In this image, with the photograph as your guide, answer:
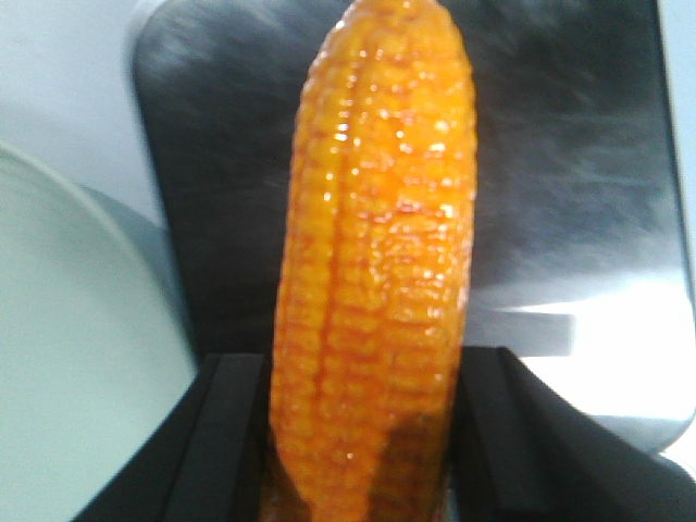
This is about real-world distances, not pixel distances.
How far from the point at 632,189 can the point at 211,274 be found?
115mm

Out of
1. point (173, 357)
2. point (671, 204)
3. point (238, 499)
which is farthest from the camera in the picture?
point (173, 357)

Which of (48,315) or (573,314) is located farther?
(48,315)

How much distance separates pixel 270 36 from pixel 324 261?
0.264 feet

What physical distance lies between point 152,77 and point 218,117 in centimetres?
2.2

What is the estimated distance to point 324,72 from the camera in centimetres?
9.4

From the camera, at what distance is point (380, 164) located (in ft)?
0.29

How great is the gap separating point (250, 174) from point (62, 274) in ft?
0.31

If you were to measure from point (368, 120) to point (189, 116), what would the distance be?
79mm

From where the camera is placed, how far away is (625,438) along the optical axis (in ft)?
0.48

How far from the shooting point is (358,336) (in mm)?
91

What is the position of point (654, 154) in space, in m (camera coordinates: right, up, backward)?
(0.077, 0.023, -0.135)

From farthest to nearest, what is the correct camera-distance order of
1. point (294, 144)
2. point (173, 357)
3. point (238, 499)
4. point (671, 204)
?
point (173, 357)
point (671, 204)
point (294, 144)
point (238, 499)

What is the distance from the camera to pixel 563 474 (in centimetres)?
7.8

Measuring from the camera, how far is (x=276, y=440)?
0.10 m

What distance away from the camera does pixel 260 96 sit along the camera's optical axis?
14.6cm

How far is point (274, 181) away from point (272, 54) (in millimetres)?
34

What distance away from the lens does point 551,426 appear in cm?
8.3

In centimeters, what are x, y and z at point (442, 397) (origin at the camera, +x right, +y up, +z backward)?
(1.7, -2.6, -9.5)

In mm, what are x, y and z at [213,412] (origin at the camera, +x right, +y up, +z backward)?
(-22, -28, -91)

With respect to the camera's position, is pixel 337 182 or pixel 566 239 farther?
pixel 566 239

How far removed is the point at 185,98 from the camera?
14.9 cm

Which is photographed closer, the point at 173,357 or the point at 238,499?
the point at 238,499
